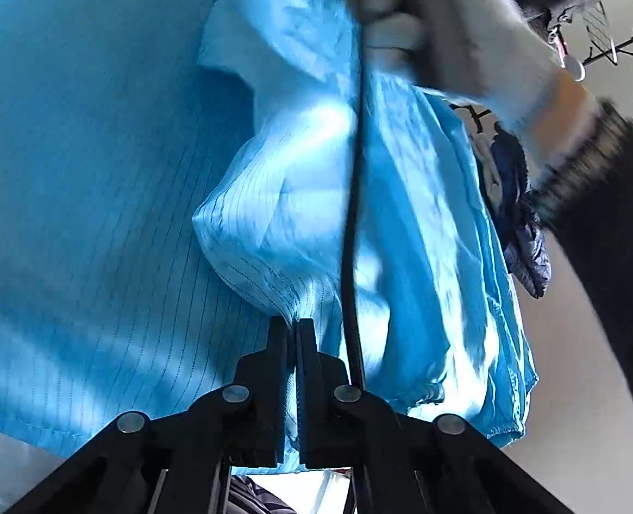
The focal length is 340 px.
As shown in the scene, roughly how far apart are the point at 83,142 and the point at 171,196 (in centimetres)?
4.5

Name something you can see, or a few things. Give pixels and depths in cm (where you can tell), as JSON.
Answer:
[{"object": "black cable", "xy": [355, 170]}, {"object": "blue garment", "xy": [32, 203], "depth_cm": 8.3}]

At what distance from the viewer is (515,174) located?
0.587m

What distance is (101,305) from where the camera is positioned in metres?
0.098

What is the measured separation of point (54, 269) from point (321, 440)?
0.096 m

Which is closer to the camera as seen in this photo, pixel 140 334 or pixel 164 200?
pixel 140 334

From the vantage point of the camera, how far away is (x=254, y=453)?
0.208 feet

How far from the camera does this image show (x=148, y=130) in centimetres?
12.6

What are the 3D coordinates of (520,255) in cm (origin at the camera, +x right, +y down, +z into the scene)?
(41.9, 0.1, 59.9)

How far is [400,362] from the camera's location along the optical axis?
0.184 metres

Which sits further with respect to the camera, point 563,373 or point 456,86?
point 563,373

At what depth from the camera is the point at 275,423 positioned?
71mm

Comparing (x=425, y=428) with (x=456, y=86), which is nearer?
(x=425, y=428)

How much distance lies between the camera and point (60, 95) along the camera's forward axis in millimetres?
95

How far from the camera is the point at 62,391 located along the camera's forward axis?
0.082 metres

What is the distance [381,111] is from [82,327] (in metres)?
0.340

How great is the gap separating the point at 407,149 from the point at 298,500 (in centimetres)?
54.3

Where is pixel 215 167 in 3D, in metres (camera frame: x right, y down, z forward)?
(-0.048, -0.043, 0.151)
